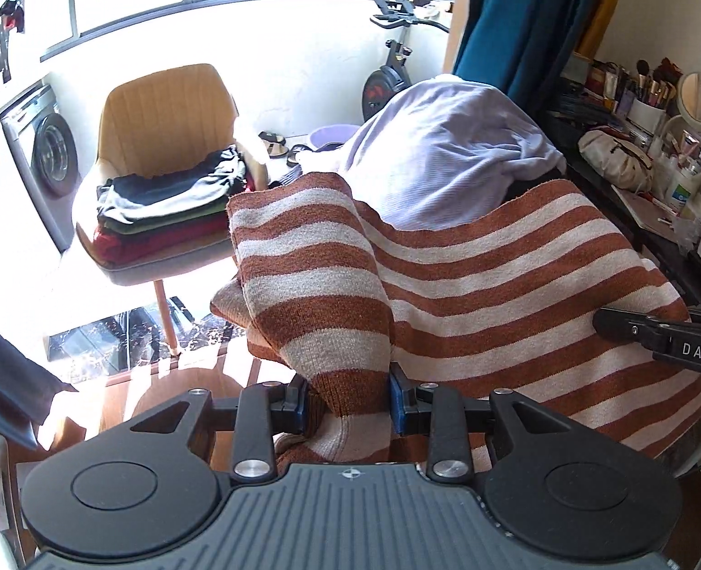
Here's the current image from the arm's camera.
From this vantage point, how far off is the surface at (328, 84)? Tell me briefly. Approximately 196.8 cm.
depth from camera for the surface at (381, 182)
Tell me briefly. Around 52.8 cm.
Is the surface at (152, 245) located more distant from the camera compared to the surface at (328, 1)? no
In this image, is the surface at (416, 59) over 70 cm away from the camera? yes
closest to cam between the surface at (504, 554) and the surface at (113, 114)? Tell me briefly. the surface at (504, 554)
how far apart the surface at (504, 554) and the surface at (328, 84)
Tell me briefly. My estimate is 238.0 cm.
